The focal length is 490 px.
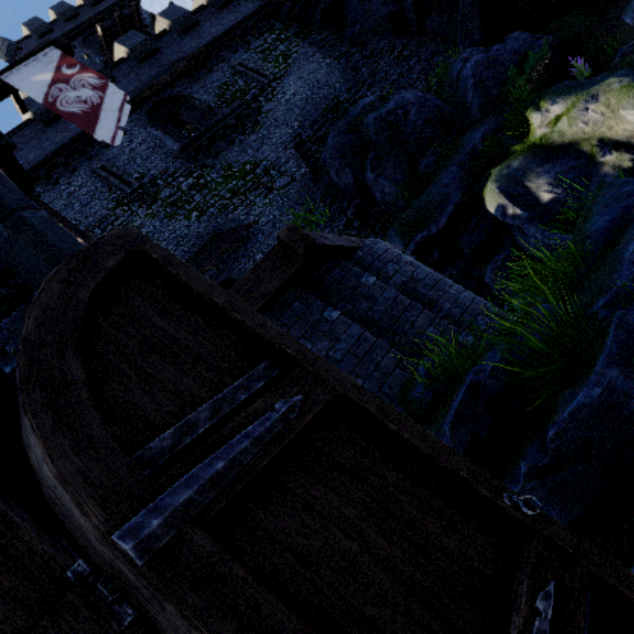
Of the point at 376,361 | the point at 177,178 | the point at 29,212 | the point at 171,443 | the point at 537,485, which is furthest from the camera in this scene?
the point at 177,178

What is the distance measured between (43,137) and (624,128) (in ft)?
72.0

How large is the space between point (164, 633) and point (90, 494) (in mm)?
467

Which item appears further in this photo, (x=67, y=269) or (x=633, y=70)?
(x=633, y=70)

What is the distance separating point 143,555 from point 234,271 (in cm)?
1783

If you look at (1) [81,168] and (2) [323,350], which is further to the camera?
(1) [81,168]

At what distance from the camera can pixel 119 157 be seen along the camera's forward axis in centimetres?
2155

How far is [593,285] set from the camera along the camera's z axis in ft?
16.0

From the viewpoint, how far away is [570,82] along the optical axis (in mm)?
13464

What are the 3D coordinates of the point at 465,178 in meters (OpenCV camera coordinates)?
(4.13, -3.89, 14.42)

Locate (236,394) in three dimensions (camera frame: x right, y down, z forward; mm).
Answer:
(-366, 346, 2114)

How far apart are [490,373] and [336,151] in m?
16.3

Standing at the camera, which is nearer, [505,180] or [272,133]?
[505,180]

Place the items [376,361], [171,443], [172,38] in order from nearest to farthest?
1. [171,443]
2. [376,361]
3. [172,38]

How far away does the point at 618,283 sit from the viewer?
4465mm

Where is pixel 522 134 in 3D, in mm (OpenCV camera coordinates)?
(5284, -4749, 13511)

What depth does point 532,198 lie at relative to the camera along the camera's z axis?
11248 millimetres

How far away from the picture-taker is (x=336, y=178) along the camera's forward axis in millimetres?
19252

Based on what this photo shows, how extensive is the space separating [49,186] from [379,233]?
564 inches

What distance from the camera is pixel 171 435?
5.94ft

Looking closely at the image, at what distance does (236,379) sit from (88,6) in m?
45.1

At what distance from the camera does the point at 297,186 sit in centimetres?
2123

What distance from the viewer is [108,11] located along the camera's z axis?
3634 cm
